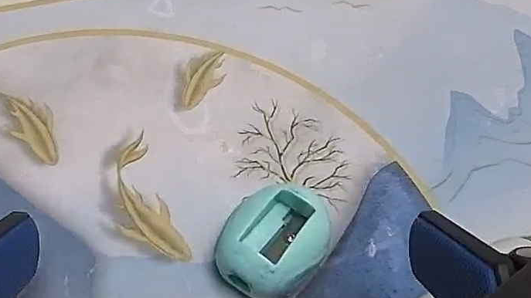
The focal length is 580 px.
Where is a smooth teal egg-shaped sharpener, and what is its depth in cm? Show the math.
Position in the image: (276, 238)
Endpoints: (231, 285), (316, 195)
Span in pixels = √((316 - 231)² + (285 - 195)²) = 124 px
True span ≈ 3.7 cm
Depth = focal length × true span / span in pixels = 580 × 3.7 / 124 = 17.3 cm
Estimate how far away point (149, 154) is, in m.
0.201
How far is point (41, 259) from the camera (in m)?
0.170
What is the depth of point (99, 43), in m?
0.232
